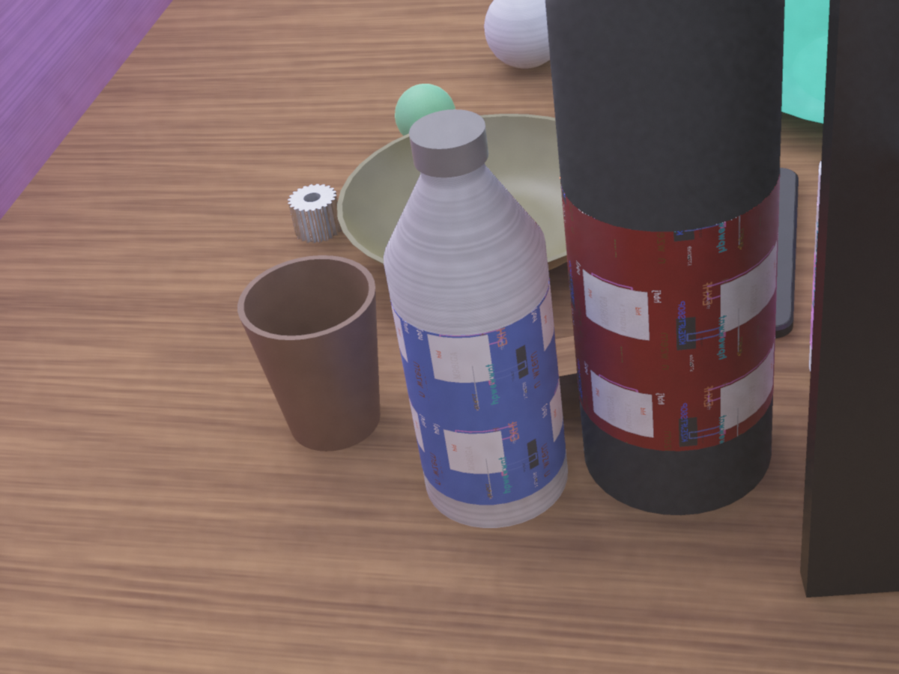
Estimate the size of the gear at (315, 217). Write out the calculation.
Real span ≈ 3.5 cm
Edges: (309, 186), (321, 241)
Span in pixels = √((321 − 309)² + (241 − 186)²) = 56 px
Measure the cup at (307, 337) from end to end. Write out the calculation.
Real span ≈ 9.6 cm
Edges: (304, 256), (312, 449)
Span in pixels = √((312 − 304)² + (449 − 256)²) = 193 px
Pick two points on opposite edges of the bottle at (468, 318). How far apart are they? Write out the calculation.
Real span ≈ 6.6 cm
Edges: (396, 326), (552, 310)
Span in pixels = √((552 − 396)² + (326 − 310)²) = 157 px
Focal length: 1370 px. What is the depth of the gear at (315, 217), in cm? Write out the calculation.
Distance = focal length × real span / span in pixels = 1370 × 3.5 / 56 = 85.6 cm
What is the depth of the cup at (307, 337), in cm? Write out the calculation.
Distance = focal length × real span / span in pixels = 1370 × 9.6 / 193 = 68.1 cm
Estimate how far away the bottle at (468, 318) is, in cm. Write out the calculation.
Distance = focal length × real span / span in pixels = 1370 × 6.6 / 157 = 57.6 cm
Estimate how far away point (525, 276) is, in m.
0.551
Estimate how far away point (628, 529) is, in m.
0.615
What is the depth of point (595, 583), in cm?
59.3
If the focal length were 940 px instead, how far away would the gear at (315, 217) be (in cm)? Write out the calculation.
Distance = focal length × real span / span in pixels = 940 × 3.5 / 56 = 58.8 cm
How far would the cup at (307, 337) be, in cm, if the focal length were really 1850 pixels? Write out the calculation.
Distance = focal length × real span / span in pixels = 1850 × 9.6 / 193 = 92.0 cm
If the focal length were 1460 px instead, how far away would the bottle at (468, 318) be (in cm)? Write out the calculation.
Distance = focal length × real span / span in pixels = 1460 × 6.6 / 157 = 61.4 cm
